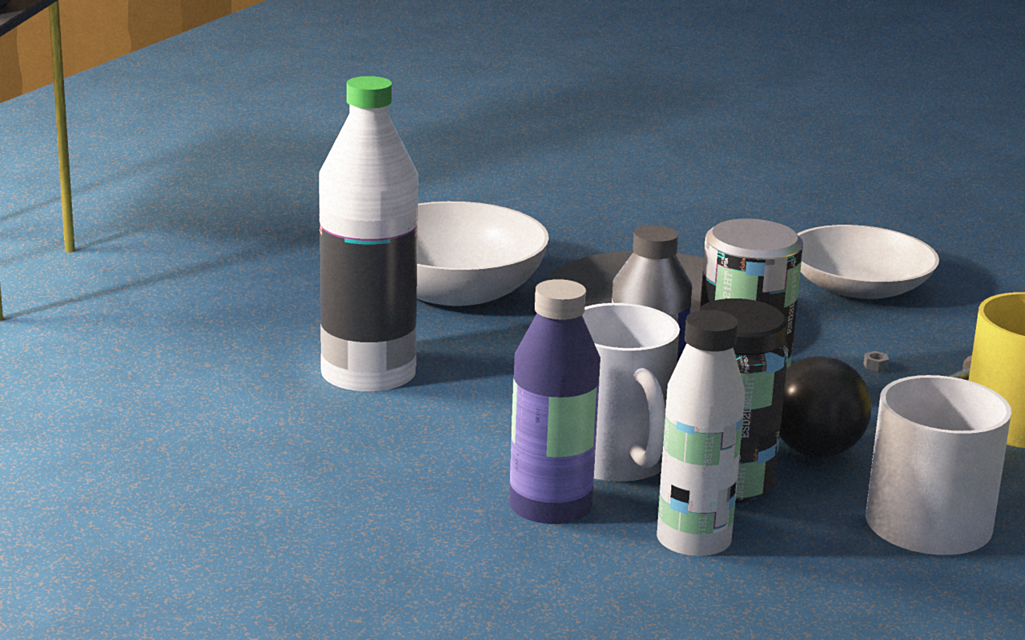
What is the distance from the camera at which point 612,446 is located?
4.012ft

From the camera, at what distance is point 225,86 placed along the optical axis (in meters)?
1.966

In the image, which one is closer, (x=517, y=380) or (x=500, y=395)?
(x=517, y=380)

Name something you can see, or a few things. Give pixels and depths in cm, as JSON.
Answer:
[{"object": "bottle", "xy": [368, 247], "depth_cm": 129.5}]

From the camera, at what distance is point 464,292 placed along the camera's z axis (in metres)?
1.438

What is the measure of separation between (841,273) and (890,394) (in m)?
0.380

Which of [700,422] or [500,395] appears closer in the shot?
[700,422]

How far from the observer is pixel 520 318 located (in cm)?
146.0

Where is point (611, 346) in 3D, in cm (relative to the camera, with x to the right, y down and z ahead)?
(6.5, 1.7, 127.0)

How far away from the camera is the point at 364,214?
128.5 centimetres

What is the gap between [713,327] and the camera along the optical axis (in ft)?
3.621

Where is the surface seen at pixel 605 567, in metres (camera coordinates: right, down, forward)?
(0.055, 0.147, 1.136)

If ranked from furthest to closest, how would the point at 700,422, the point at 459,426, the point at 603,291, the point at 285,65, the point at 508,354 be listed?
the point at 285,65, the point at 603,291, the point at 508,354, the point at 459,426, the point at 700,422

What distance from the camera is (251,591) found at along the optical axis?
1100mm

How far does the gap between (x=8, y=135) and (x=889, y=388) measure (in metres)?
0.968

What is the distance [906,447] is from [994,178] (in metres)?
0.707

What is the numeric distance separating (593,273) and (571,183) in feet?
0.811

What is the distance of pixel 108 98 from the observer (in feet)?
6.291
